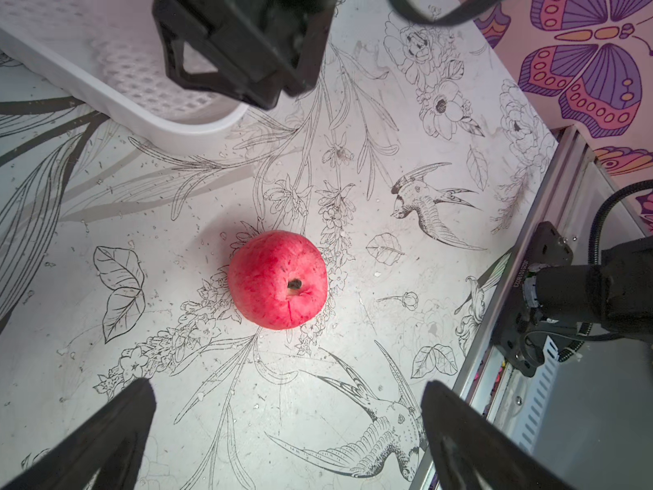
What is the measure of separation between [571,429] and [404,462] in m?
0.270

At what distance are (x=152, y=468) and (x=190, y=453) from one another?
2.6 centimetres

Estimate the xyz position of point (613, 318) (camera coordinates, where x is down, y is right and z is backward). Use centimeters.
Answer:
(6.9, 28.6, -32.3)

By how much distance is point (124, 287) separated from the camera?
0.615 ft

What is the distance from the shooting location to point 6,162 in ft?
0.529

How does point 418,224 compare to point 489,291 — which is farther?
point 489,291

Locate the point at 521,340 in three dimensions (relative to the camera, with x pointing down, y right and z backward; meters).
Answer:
(0.108, 0.232, -0.371)

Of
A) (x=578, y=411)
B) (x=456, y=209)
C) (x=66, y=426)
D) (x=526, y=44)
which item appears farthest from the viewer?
(x=526, y=44)

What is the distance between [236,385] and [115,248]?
0.138 m

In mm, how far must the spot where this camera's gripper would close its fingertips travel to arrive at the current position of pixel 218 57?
131

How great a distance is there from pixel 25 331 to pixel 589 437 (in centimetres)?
63.4

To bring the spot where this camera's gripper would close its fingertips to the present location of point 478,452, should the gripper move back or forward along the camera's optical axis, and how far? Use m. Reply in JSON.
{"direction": "back", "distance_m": 0.020}

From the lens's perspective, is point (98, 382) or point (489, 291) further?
point (489, 291)

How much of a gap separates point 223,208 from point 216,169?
34mm

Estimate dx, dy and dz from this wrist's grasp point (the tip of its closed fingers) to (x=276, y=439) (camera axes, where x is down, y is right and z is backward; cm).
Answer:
(10.3, -2.9, -13.2)

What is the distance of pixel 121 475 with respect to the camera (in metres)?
0.073

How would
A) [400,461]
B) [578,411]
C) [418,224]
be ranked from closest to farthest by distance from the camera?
1. [400,461]
2. [418,224]
3. [578,411]

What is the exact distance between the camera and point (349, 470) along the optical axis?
0.838 ft

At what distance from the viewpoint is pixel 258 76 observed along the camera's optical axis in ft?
0.395

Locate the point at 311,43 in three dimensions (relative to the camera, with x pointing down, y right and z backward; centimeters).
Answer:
(-8.4, -0.8, -12.2)

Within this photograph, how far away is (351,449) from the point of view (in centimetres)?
25.9

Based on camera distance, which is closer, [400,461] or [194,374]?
[194,374]

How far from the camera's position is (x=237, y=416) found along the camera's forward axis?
0.214m

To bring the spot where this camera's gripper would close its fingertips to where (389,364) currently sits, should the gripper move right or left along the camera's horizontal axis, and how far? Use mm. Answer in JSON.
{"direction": "right", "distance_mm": 75}

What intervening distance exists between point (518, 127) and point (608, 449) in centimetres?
44.0

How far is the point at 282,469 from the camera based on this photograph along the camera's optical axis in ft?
0.742

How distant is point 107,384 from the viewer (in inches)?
6.91
